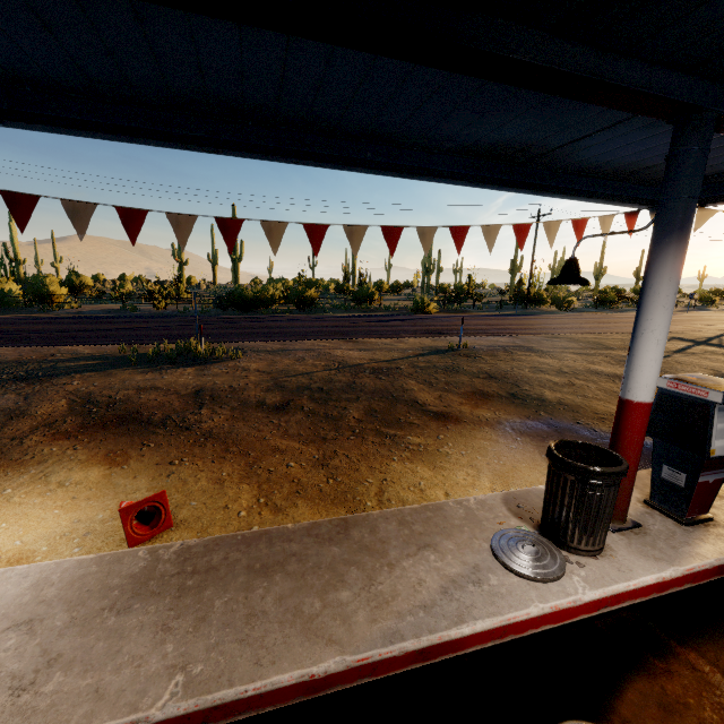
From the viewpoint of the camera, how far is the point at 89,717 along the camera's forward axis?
2014 mm

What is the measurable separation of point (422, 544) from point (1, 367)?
10.9 meters

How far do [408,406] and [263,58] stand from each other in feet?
19.2

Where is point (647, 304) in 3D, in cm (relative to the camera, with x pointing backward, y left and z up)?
(-339, -268, 54)

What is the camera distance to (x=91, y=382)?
26.1 ft

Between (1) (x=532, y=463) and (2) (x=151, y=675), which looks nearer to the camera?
(2) (x=151, y=675)

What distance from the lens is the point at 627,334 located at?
1745 centimetres

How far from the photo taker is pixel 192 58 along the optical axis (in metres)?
2.88

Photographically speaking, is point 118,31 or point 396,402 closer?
point 118,31

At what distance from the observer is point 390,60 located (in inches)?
111

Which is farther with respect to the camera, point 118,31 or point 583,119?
point 583,119

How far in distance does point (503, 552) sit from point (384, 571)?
113 centimetres

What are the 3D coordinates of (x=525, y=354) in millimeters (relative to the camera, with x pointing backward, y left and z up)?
(-12203, -5510, 248)

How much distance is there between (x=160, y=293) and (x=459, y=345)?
2452 cm

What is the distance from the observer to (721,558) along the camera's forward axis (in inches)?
135

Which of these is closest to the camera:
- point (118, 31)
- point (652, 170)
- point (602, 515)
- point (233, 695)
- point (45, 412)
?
point (233, 695)

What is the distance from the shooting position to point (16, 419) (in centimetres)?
606

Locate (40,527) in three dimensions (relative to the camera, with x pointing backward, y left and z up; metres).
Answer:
(-3.71, 3.30, -1.70)

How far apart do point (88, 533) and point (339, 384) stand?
213 inches

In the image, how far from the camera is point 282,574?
9.98ft

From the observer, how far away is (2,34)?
8.80 ft

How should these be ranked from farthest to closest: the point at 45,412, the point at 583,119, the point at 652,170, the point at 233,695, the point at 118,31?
the point at 45,412 > the point at 652,170 > the point at 583,119 > the point at 118,31 > the point at 233,695

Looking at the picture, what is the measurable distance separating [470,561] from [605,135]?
15.5 ft
